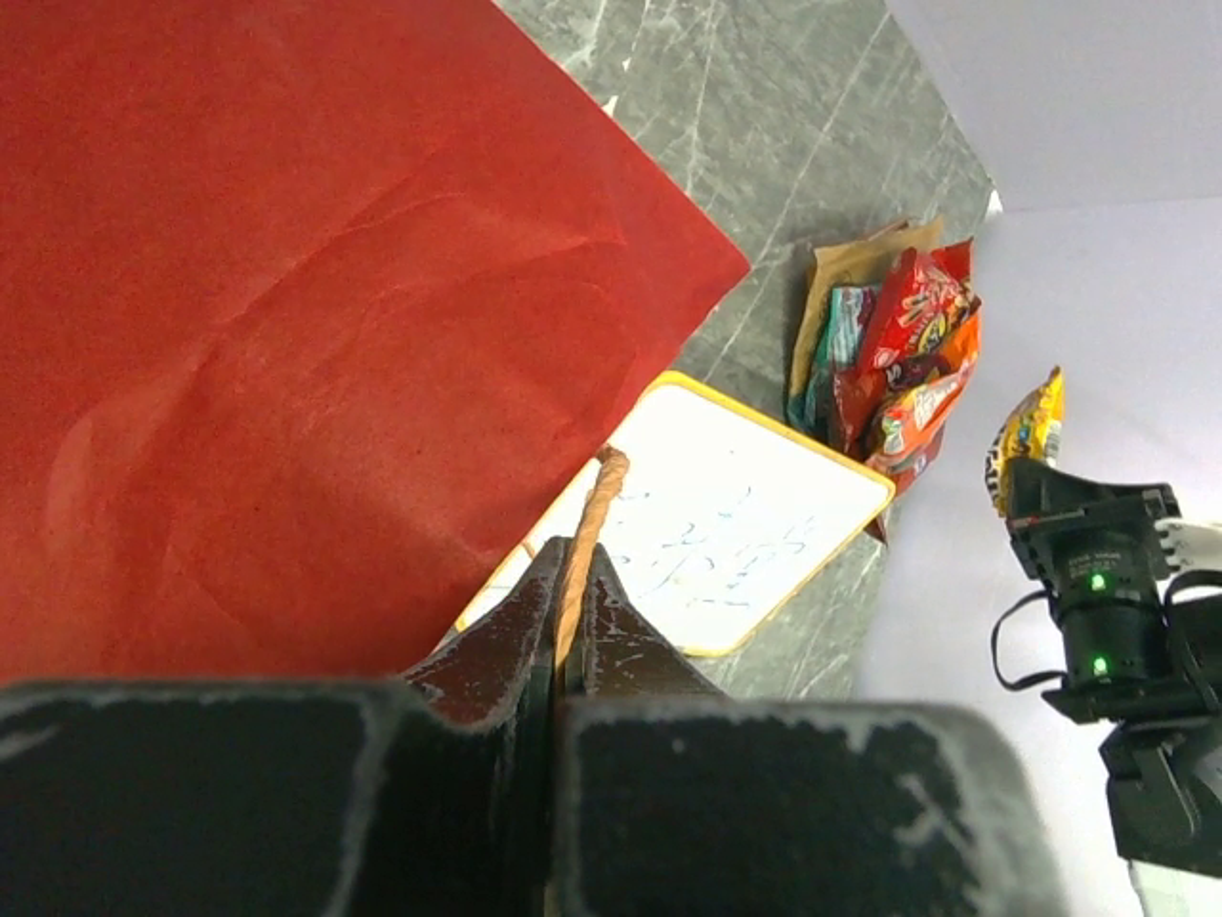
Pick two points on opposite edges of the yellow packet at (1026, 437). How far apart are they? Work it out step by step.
Actual span ≈ 4.8 cm
Opposite edges: (1007, 420), (1055, 463)
Span in pixels = √((1055 − 1007)² + (463 − 420)²) = 64 px
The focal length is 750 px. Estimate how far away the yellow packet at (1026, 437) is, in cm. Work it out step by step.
Distance = focal length × actual span / span in pixels = 750 × 4.8 / 64 = 56.2 cm
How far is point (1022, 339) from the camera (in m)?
0.914
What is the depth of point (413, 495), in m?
0.156
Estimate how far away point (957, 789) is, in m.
0.032
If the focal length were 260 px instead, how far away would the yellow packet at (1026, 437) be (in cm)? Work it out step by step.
Distance = focal length × actual span / span in pixels = 260 × 4.8 / 64 = 19.5 cm
